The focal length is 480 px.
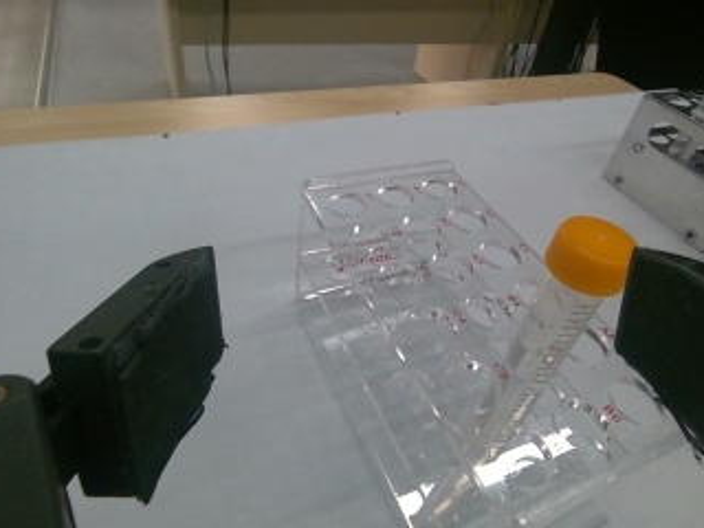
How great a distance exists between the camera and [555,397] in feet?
0.48

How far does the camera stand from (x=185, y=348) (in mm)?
81

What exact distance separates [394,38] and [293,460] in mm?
1654

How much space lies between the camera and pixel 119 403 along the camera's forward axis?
0.211 feet

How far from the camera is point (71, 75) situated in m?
1.93

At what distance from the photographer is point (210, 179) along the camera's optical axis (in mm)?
327

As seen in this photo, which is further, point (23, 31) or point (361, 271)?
point (23, 31)

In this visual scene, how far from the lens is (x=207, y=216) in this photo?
299 mm

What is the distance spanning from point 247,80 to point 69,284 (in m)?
2.04

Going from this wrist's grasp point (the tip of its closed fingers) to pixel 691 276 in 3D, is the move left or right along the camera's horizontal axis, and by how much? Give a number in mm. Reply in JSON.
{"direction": "right", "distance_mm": 44}

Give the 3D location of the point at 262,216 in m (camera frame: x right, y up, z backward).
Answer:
(-0.056, 0.030, -0.305)

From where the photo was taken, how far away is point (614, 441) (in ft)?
0.44

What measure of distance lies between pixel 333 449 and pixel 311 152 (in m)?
0.24

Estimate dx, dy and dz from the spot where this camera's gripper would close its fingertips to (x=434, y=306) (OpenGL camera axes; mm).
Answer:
(16, -13, -58)

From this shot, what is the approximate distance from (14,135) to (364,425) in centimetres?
35.8

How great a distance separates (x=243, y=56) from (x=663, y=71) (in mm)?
1778

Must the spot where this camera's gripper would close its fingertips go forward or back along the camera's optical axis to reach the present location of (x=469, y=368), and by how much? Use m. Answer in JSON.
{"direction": "forward", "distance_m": 0.040}

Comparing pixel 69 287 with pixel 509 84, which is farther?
pixel 509 84

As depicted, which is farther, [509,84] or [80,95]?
[80,95]

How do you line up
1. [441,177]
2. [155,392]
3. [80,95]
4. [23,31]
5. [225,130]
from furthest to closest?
[23,31] → [80,95] → [225,130] → [441,177] → [155,392]

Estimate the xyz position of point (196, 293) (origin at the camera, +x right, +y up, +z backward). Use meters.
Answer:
(-0.027, -0.005, -0.084)

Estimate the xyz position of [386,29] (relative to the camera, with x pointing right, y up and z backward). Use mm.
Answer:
(115, 778, -1578)

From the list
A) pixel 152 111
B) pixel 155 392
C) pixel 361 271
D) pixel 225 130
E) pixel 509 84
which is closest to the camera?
pixel 155 392

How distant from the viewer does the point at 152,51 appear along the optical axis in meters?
2.21

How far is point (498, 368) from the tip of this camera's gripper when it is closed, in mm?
59

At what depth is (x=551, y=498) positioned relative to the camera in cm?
11.9

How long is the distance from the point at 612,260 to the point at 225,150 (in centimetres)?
30.0
